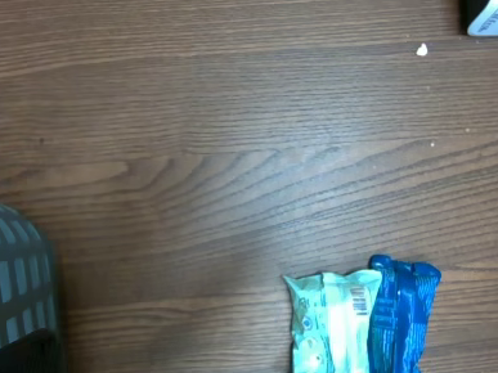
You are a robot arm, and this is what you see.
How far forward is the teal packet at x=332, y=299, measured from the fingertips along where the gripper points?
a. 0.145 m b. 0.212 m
b

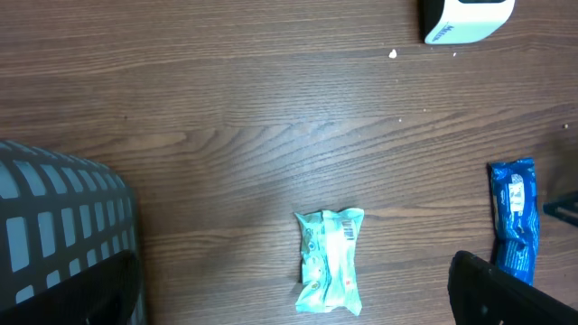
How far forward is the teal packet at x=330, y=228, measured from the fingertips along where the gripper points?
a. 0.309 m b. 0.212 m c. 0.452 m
b

